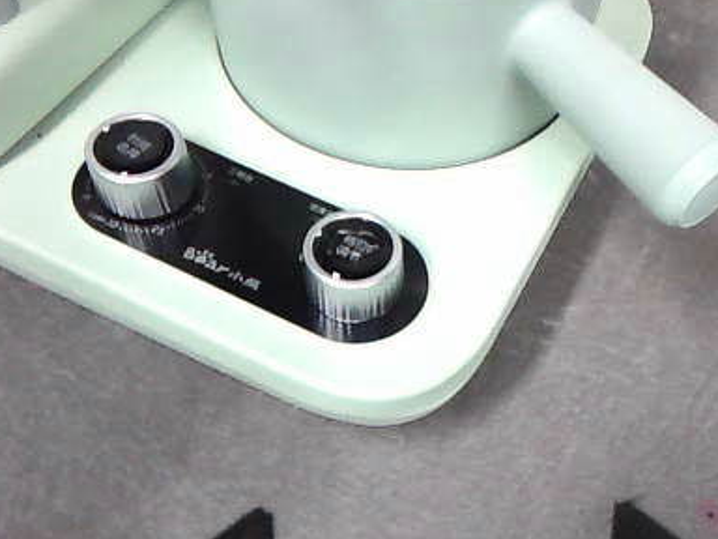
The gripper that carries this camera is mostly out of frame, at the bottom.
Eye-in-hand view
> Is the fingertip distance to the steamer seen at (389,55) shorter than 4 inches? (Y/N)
N
